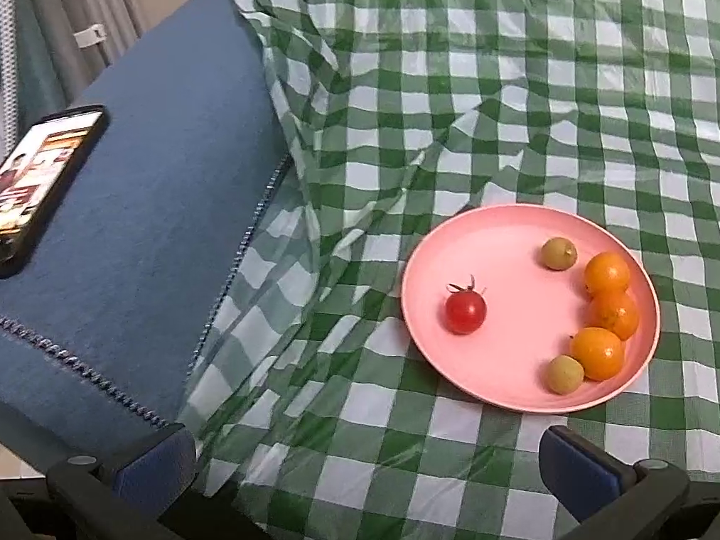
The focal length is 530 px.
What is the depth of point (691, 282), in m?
0.40
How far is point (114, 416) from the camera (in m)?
0.26
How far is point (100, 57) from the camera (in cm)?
70.3
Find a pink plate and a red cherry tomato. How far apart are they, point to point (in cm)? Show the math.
Pink plate: at (536, 305), depth ≈ 39.6 cm
Red cherry tomato: at (465, 309), depth ≈ 37.5 cm
Gap across the image ≈ 6.1 cm
Depth gap = 39.6 - 37.5 = 2.1 cm
Distance = √(gap across the image² + depth gap²) = √(6.1² + 2.1²) = 6.5 cm
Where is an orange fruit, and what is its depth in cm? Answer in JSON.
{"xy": [595, 347], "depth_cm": 33.6}
